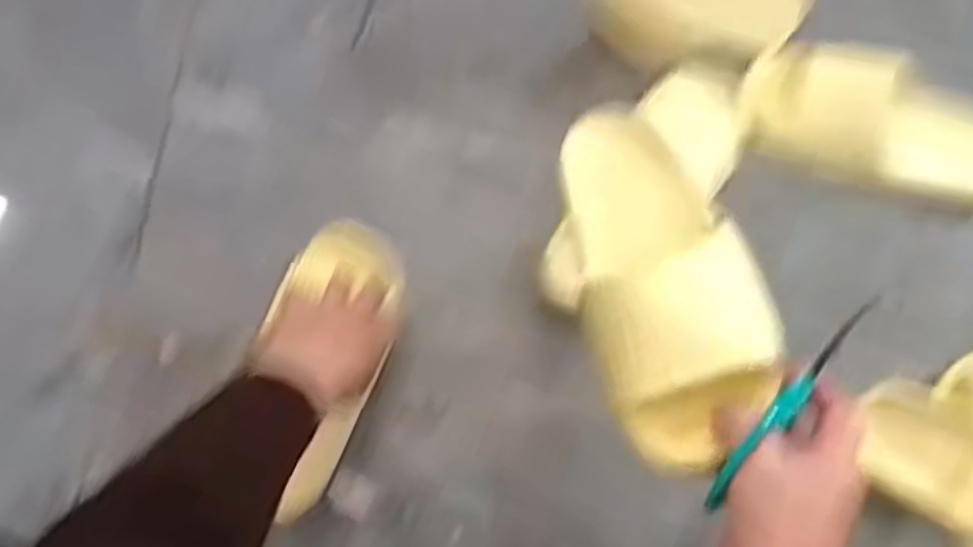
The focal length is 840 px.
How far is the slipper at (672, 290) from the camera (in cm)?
47.5
